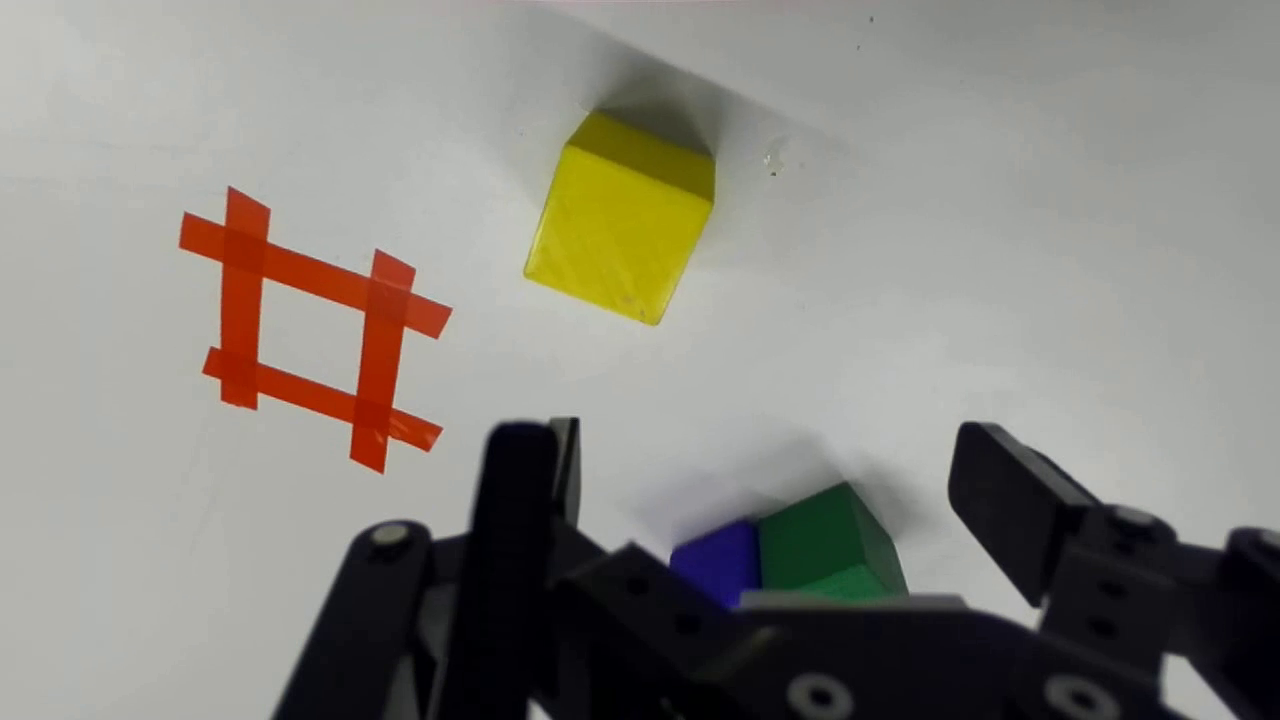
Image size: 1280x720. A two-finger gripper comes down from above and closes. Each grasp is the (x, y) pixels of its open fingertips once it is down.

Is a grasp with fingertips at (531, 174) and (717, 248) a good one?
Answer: Yes

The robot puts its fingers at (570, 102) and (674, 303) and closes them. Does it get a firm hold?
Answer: Yes

